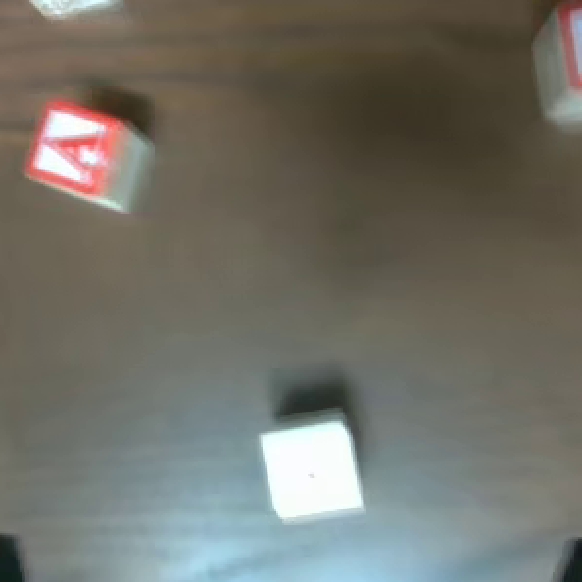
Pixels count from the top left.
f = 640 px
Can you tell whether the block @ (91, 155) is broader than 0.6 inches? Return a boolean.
True

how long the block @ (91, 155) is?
1.7 inches.

